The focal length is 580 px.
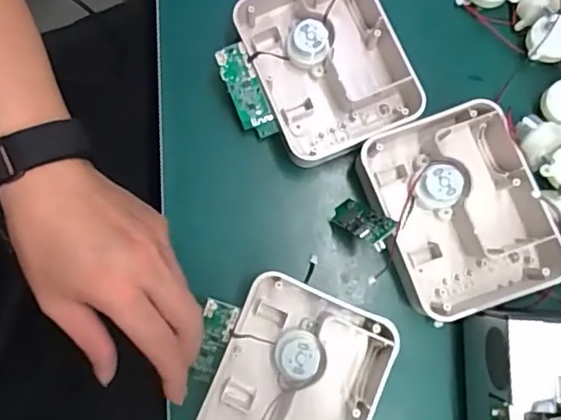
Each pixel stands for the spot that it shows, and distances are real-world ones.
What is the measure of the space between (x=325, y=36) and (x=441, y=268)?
18.2cm

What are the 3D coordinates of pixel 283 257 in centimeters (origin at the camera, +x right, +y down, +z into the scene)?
(0.2, 3.4, 42.7)

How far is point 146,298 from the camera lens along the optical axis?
31.9 cm

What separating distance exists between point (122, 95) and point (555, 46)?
1.148 feet

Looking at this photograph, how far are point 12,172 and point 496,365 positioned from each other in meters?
0.301

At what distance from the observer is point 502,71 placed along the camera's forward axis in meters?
0.437

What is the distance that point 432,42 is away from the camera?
18.00 inches

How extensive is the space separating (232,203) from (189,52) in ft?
0.401

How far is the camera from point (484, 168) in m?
0.426

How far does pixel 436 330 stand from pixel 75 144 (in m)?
0.274

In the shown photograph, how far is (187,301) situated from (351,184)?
0.164 m

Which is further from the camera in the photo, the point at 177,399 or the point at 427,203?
the point at 427,203

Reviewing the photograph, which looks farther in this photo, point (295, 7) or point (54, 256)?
point (295, 7)

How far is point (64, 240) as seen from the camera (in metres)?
0.309

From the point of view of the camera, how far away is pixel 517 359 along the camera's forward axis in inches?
13.60

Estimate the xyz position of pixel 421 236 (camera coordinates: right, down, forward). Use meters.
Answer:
(0.098, 0.018, 0.421)

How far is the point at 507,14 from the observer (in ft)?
1.440

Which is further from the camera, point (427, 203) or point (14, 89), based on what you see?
point (427, 203)

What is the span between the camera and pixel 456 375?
0.416 meters

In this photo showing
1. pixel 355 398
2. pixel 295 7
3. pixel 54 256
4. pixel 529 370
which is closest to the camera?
pixel 54 256

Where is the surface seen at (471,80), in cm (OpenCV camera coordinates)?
(14.3, -9.8, 44.3)

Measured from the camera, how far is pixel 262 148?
17.34 inches

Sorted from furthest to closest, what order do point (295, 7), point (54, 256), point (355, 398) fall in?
point (295, 7) → point (355, 398) → point (54, 256)
